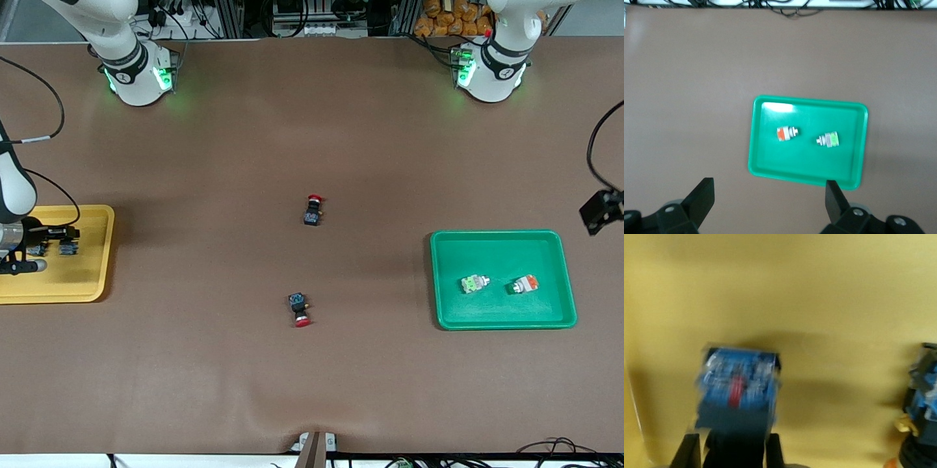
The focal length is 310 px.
distance from camera to the yellow-capped button at pixel column 736, row 408 (centimeters): 13
camera depth of point column 743, row 385 (centimeters): 13
point column 646, row 336 range from camera (centimeters): 17
range the yellow-capped button at pixel column 736, row 408 to point column 906, row 448 (centimeters): 9
distance from point column 646, row 336 to point column 739, row 434 (centimeters): 8
distance from camera to point column 918, row 249 (centimeters): 14
